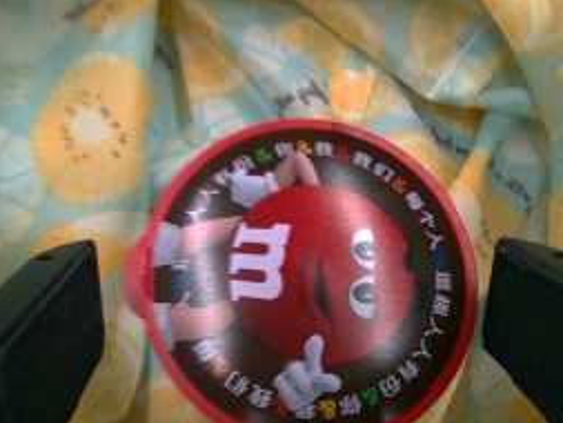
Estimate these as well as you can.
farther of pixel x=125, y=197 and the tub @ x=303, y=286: pixel x=125, y=197
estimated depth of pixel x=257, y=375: 3.3 inches
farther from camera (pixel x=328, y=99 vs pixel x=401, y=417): pixel x=328, y=99
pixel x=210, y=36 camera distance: 6.6 inches
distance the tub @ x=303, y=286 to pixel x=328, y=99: 3.6 inches
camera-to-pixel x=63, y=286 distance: 3.1 inches
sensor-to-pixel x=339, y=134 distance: 3.5 inches
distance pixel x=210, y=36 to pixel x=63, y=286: 4.6 inches
